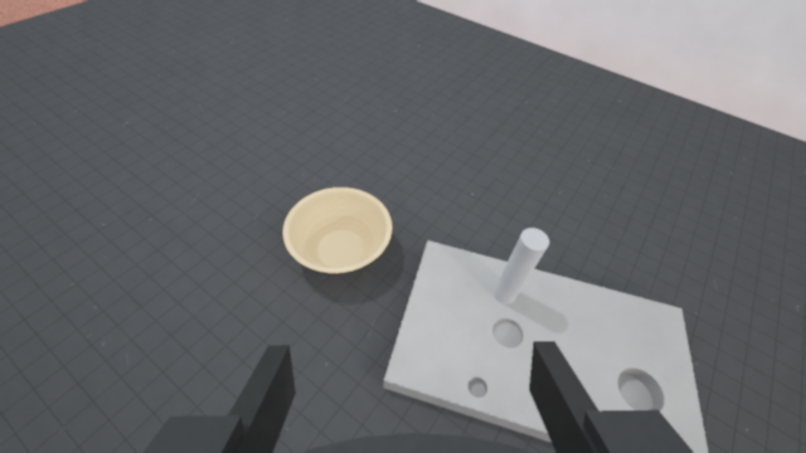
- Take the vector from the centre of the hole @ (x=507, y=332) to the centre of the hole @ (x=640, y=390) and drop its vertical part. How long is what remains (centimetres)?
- 9 cm.
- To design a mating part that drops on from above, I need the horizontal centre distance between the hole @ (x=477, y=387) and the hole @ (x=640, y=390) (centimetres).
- 10 cm.
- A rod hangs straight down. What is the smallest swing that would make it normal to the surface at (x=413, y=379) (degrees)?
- 0 degrees.
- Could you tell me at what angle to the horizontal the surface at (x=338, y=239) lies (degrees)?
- 0 degrees.
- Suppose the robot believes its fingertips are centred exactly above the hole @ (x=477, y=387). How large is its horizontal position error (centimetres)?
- 6 cm.
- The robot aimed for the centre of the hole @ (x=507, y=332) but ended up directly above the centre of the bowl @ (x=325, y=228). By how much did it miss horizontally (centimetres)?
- 14 cm.
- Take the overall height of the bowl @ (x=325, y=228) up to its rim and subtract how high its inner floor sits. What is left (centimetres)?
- 3 cm.
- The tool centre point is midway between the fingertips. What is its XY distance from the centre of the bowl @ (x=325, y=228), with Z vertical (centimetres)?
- 14 cm.
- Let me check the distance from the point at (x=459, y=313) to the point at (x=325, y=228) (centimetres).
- 13 cm.
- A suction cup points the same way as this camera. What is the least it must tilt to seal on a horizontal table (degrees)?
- 38 degrees.
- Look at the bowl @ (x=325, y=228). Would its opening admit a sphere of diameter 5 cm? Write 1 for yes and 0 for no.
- 1
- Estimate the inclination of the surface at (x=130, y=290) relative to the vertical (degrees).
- 90 degrees.
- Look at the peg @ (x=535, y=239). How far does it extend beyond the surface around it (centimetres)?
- 7 cm.
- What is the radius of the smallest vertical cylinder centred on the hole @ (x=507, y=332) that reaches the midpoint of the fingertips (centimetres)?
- 10 cm.
